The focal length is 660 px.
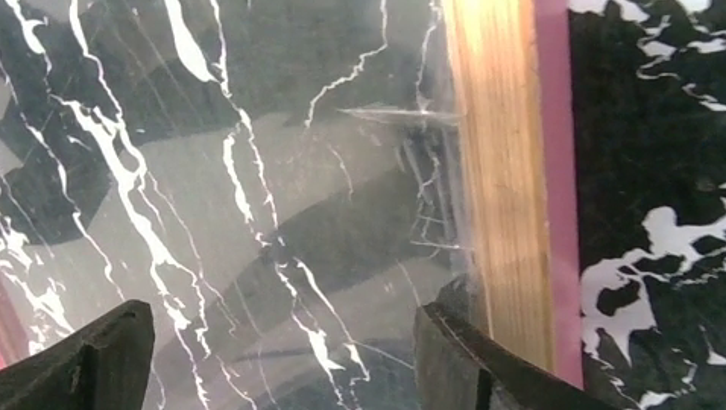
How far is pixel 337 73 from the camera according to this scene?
156 millimetres

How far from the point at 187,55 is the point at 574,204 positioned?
10.7 cm

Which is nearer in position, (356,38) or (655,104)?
(655,104)

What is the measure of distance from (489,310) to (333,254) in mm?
50

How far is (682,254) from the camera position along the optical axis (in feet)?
0.443

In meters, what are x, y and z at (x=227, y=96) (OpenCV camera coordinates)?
(-0.037, -0.029, 0.177)

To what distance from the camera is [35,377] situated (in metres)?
0.090

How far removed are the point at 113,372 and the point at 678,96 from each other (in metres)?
0.113

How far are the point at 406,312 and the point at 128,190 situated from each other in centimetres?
10.5

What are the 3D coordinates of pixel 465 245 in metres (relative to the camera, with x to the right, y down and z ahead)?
(0.024, 0.010, 0.160)

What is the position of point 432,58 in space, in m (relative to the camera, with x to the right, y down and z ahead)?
(0.014, -0.031, 0.143)

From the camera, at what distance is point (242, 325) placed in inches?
8.67

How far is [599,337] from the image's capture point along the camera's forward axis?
153 millimetres

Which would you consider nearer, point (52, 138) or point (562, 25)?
point (562, 25)

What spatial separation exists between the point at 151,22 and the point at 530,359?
13.1 centimetres

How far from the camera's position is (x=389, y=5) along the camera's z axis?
0.142 meters

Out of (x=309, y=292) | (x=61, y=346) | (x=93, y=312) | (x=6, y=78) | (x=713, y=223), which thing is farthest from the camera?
(x=93, y=312)

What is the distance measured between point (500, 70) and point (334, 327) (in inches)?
3.96

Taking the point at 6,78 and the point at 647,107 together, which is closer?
the point at 647,107

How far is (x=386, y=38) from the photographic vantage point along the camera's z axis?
0.479 feet

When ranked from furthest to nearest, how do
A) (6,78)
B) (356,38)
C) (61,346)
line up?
(6,78)
(356,38)
(61,346)

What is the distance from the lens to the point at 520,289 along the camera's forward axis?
0.471ft

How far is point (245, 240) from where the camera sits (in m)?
0.200
